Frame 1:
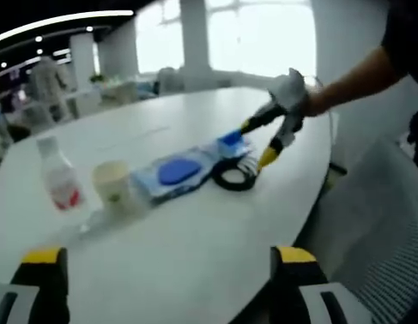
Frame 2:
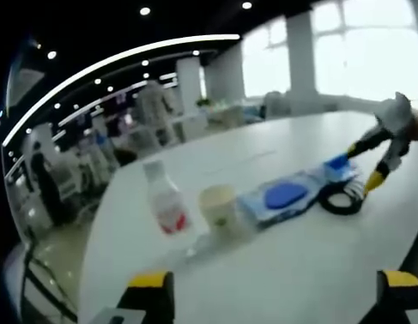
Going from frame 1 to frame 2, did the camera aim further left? yes
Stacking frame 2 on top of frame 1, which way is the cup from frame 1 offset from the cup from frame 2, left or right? left
